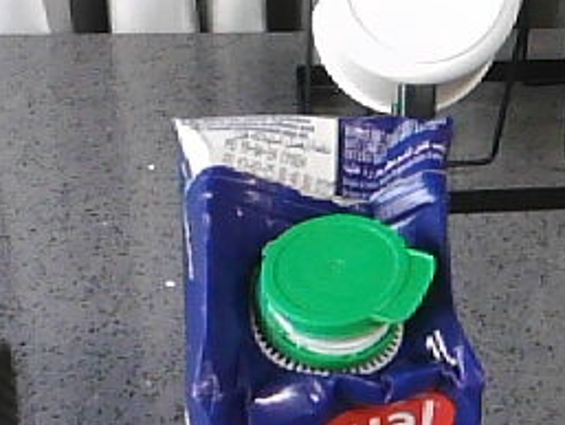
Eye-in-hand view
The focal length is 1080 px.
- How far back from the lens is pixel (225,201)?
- Around 9.0 inches.
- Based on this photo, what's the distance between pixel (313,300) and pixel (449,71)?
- Around 9.8 inches.
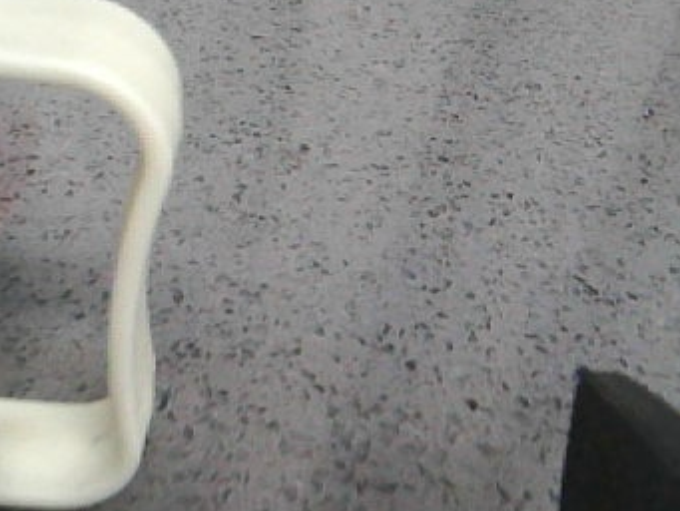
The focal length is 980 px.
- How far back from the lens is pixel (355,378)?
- Around 7.5 inches.
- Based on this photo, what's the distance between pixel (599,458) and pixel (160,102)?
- Around 2.4 inches.
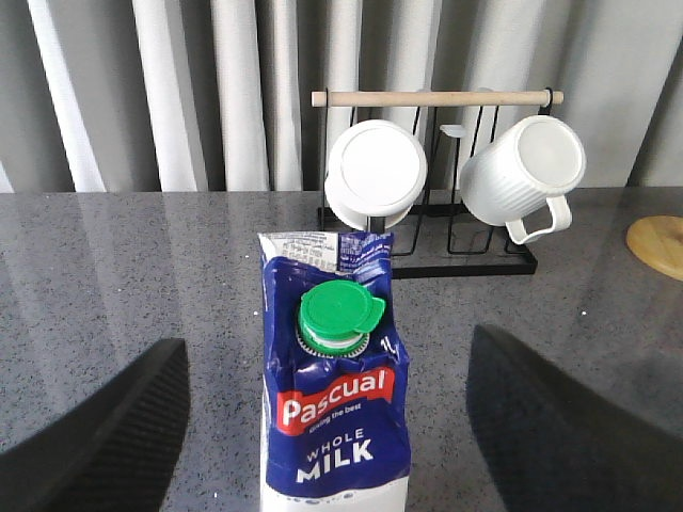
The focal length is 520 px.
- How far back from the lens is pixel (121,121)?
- Around 25.0 inches.
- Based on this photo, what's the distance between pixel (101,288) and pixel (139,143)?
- Around 8.9 inches.
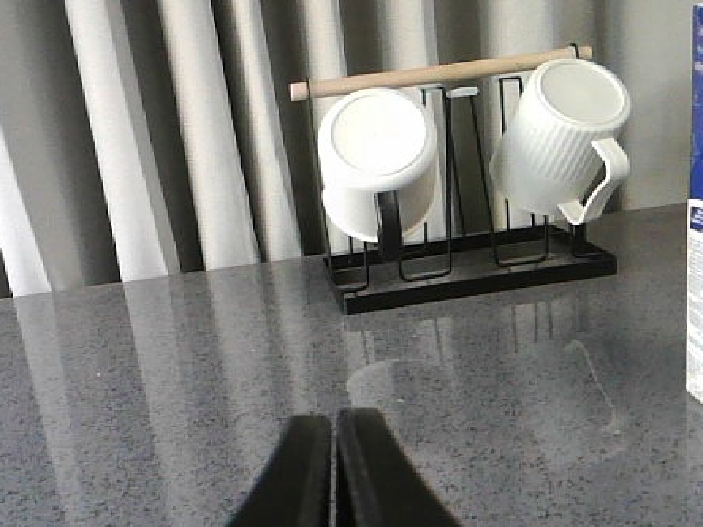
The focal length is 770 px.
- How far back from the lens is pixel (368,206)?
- Around 22.1 inches.
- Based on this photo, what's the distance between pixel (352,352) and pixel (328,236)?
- Around 10.2 inches.
